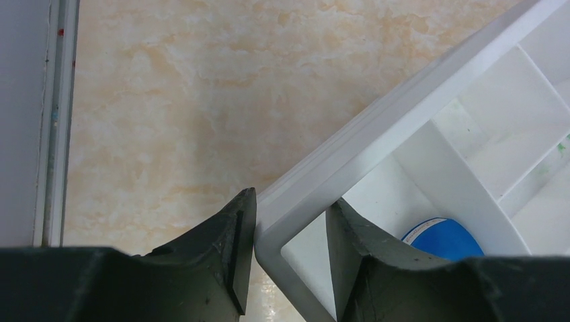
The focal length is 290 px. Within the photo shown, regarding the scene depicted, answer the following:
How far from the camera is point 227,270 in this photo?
8.5cm

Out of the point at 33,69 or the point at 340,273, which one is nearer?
the point at 340,273

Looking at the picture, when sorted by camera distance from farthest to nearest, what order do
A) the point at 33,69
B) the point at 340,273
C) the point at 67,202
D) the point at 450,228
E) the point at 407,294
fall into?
the point at 33,69 → the point at 67,202 → the point at 450,228 → the point at 340,273 → the point at 407,294

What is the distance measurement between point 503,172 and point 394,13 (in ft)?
1.098

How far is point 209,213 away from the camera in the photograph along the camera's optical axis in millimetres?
365

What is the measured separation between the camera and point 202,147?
37.0 cm

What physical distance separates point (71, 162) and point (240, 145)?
20.4 cm

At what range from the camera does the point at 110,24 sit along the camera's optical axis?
36.7cm

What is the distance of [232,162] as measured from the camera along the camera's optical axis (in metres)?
0.374

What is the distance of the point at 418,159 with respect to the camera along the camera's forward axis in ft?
0.544

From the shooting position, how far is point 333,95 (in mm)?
398

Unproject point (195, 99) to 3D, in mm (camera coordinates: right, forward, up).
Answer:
(-121, 373, 79)

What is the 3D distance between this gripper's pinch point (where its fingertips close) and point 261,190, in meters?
0.230

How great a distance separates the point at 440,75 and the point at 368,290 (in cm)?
11.4

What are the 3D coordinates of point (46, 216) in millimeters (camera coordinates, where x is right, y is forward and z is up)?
(-324, 383, -74)

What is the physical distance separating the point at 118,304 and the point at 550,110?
22.7cm

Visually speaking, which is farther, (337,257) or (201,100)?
(201,100)

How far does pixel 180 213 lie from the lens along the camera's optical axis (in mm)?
360

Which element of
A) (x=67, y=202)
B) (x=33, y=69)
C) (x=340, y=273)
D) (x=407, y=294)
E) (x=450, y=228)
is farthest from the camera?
(x=33, y=69)

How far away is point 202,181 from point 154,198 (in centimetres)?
6.2

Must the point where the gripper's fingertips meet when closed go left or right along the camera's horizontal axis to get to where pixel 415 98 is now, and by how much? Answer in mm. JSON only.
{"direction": "right", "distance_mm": 57}

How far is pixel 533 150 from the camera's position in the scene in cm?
17.4

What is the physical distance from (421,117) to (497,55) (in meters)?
0.049

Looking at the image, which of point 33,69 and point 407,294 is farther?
point 33,69

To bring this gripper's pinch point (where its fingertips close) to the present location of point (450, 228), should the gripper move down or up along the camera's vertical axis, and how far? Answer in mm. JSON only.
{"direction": "down", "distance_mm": 19}

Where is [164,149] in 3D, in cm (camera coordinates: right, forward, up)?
(-15.7, 36.3, 1.5)

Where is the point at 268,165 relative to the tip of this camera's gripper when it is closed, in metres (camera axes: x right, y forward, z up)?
(-0.028, 0.230, 0.014)
